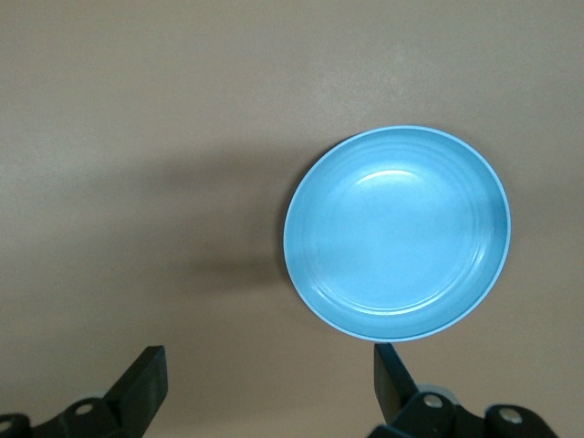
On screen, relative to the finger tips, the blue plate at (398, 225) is higher.
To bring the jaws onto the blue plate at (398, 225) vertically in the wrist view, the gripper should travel 3.6 cm up.
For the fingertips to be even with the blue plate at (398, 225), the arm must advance 16.3 cm.
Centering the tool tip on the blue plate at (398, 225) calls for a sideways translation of 10.8 cm to the right.
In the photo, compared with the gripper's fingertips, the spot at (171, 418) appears lower.
